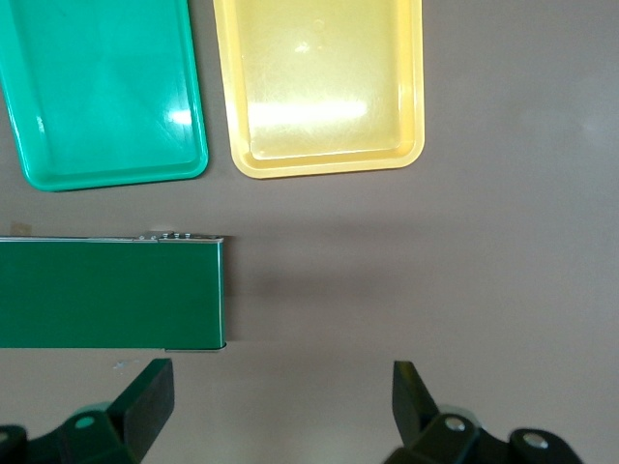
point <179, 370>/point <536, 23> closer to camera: point <536, 23>
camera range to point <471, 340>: 602 millimetres
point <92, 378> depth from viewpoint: 591 millimetres
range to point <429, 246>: 569 millimetres
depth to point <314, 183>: 543 millimetres
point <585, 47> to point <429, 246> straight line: 351 millimetres
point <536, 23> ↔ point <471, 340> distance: 475 millimetres
